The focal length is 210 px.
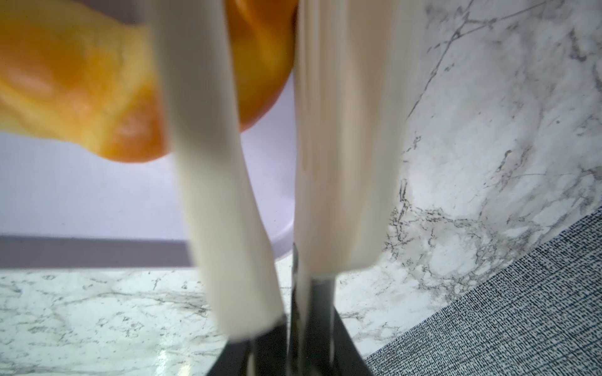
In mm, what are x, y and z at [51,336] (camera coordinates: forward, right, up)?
(149, -170, -104)

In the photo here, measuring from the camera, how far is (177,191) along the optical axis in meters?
0.104

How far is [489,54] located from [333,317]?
139 millimetres

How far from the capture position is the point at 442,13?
91mm

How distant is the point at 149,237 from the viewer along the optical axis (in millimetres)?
117

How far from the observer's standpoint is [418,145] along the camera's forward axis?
13.0cm

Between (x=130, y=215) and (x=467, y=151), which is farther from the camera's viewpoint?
(x=467, y=151)

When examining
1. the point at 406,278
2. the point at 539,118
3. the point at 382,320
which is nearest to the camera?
the point at 539,118

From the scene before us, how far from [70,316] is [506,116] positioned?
1.024ft

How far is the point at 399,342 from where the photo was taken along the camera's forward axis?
1.270 feet

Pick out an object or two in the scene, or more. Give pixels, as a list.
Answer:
- ring (260,65)

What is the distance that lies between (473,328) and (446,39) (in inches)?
17.79

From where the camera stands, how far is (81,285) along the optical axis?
12.9 cm

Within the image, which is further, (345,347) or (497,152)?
(497,152)

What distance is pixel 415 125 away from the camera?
0.121 metres

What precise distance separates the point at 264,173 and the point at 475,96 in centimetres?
12.7

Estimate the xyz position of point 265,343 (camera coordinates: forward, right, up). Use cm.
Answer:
(6.3, -0.8, -4.6)

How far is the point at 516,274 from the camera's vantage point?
1.103 ft
